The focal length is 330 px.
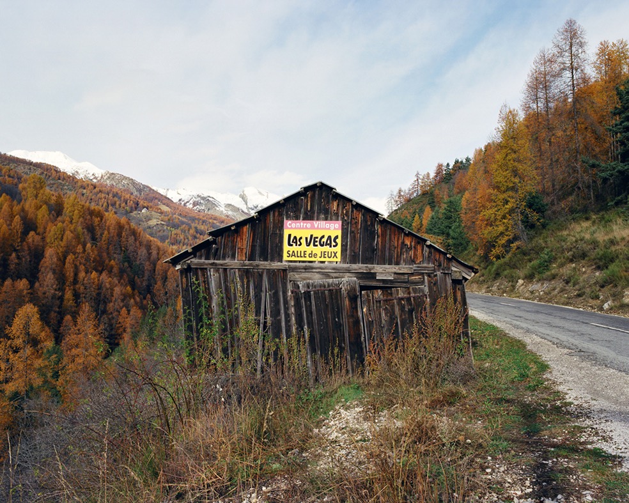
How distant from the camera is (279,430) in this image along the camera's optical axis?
14.6 ft

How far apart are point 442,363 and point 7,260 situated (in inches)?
3950

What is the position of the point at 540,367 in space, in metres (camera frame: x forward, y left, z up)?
(7.27, -4.97, -2.55)

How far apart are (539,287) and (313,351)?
17813 millimetres

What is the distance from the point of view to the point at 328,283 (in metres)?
8.57

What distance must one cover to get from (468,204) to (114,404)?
131ft

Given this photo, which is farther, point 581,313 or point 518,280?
point 518,280

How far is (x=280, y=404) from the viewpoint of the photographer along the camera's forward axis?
4832 millimetres

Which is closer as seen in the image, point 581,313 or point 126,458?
point 126,458

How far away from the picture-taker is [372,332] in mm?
8586

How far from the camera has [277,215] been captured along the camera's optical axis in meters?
8.84

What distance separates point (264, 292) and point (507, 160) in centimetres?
2401

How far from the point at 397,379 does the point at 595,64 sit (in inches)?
1304

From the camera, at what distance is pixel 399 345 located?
7.32 meters

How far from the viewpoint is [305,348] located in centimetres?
819

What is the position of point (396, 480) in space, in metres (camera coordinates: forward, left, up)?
(2.75, -0.68, -1.90)

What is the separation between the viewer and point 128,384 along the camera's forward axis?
480 centimetres

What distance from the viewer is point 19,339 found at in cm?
4569

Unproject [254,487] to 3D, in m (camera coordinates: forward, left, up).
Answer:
(3.44, 0.62, -2.46)

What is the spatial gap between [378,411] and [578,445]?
7.99 feet

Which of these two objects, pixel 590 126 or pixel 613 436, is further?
pixel 590 126

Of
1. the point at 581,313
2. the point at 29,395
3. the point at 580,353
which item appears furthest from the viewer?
the point at 29,395

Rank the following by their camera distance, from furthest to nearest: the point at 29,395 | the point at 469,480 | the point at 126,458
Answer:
the point at 29,395, the point at 126,458, the point at 469,480
